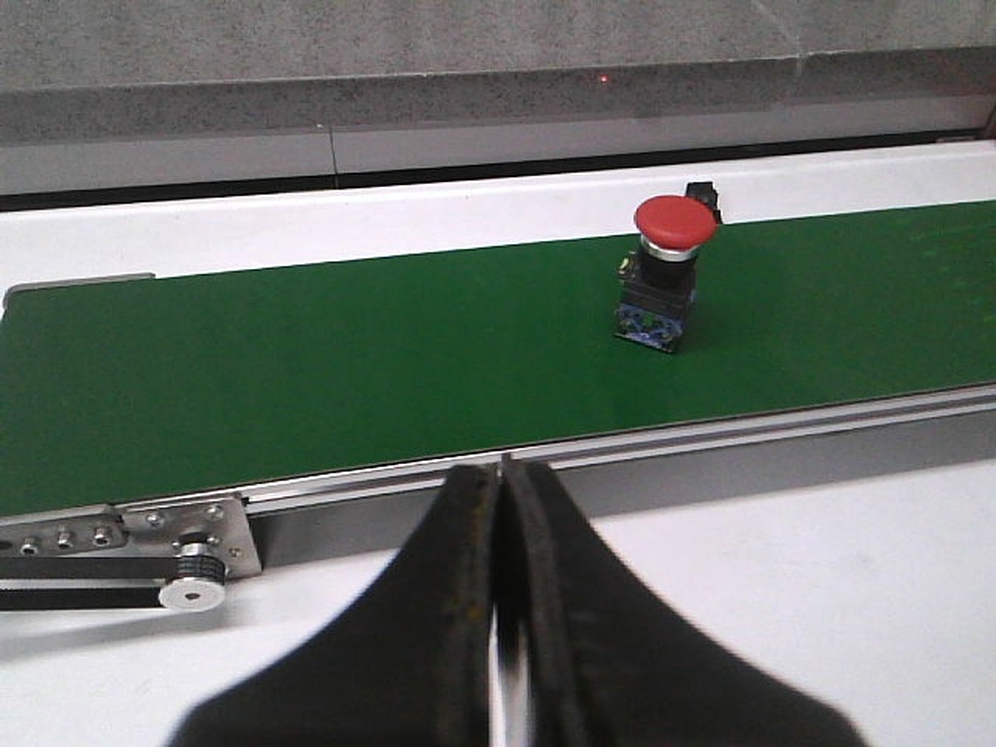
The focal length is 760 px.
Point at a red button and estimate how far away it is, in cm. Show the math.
Location: (673, 221)
Edges: (635, 223), (716, 223)
Span in the image = 716 − 635 = 81 px
Actual span ≈ 3.7 cm
Depth = focal length × actual span / span in the image = 760 × 3.7 / 81 = 34.7 cm
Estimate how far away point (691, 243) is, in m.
0.346
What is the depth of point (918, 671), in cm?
35.5
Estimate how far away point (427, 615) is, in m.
0.073
